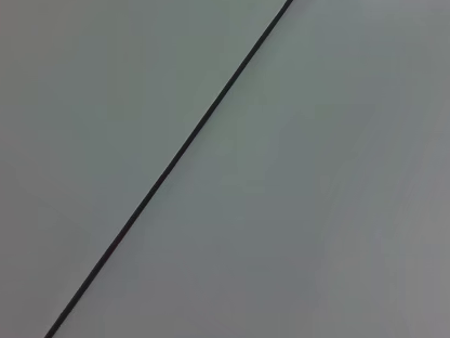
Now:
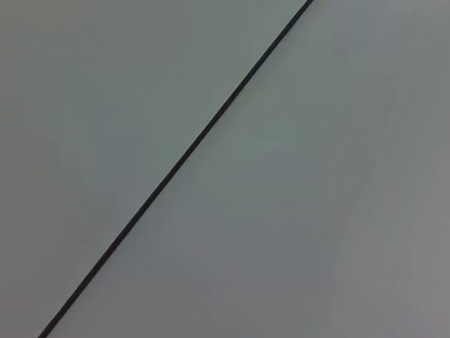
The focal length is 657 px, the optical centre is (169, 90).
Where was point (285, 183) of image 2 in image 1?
[268, 193]
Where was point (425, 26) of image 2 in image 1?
[398, 30]
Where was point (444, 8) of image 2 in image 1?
[415, 10]
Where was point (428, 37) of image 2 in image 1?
[402, 40]
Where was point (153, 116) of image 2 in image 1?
[133, 134]
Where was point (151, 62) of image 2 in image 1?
[129, 80]
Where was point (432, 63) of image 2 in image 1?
[407, 65]
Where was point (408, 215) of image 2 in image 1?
[392, 217]
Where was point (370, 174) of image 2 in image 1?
[352, 179]
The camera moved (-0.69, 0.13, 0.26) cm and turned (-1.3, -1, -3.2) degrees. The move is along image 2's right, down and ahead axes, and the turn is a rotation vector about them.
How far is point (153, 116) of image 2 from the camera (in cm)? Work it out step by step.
Match in image 1: (133, 134)
Lens distortion: small
With the camera's turn undone = (133, 134) rotated by (1.3, 1, 3.2) degrees = (143, 117)
Parallax in x = 143 - 153 = -10 px
Pixels from centre = 143 - 169 = -26 px
Depth = (focal length * move right - pixels from centre * move ahead) / parallax = (657 * (-0.69) - (-26) * 0.26) / (-10) = (-453.33 - (-6.76)) / (-10) = -446.57 / (-10) = 44.7 cm
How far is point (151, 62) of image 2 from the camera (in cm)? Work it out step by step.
Match in image 1: (129, 80)
Lens distortion: small
With the camera's turn undone = (129, 80) rotated by (1.3, 1, 3.2) degrees = (142, 63)
Parallax in x = 142 - 151 = -9 px, too small to triangulate
Estimated depth: about 45.7 cm
